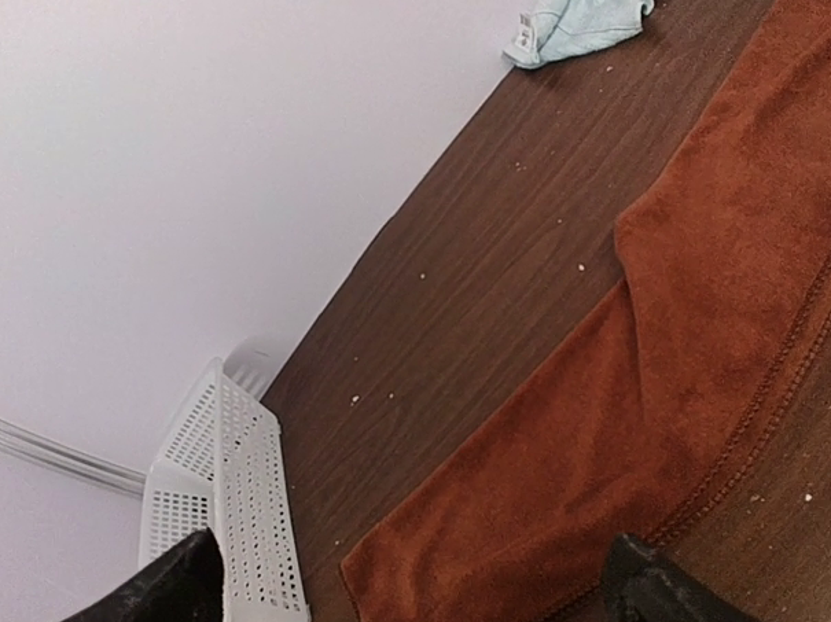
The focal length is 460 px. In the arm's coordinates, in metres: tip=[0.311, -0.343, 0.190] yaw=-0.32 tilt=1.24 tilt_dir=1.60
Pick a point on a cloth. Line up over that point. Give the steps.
Cloth: at (657, 405)
Where the gripper would land: (647, 583)
Error right in the image ~ 0.027 m
Error up in the image ~ 0.091 m
Image right, in the arm's axes = (cos(yaw), sin(yaw)) = (cos(-0.32), sin(-0.32)) = (0.949, -0.315)
Image up, in the arm's axes = (-sin(yaw), cos(yaw)) = (0.315, 0.949)
Move = error right * image right + error up * image up = 0.027 * (0.949, -0.315) + 0.091 * (0.315, 0.949) = (0.054, 0.078) m
Target = tip + move = (0.311, -0.343) + (0.054, 0.078) = (0.365, -0.265) m
Length of the move = sqrt(0.054**2 + 0.078**2) = 0.095 m
Lined up already (within 0.02 m)? 0.095 >= 0.02, so no
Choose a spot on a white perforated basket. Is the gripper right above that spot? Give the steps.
White perforated basket: at (217, 477)
Where the gripper would land: (647, 583)
Error right in the image ~ -0.310 m
Error up in the image ~ 0.108 m
Image right, in the arm's axes = (cos(yaw), sin(yaw)) = (cos(-0.32), sin(-0.32)) = (0.949, -0.315)
Image up, in the arm's axes = (-sin(yaw), cos(yaw)) = (0.315, 0.949)
Move = error right * image right + error up * image up = -0.310 * (0.949, -0.315) + 0.108 * (0.315, 0.949) = (-0.260, 0.200) m
Target = tip + move = (0.311, -0.343) + (-0.260, 0.200) = (0.051, -0.143) m
Length of the move = sqrt((-0.260)**2 + 0.200**2) = 0.328 m
Lined up (within 0.02 m)? 0.328 >= 0.02, so no
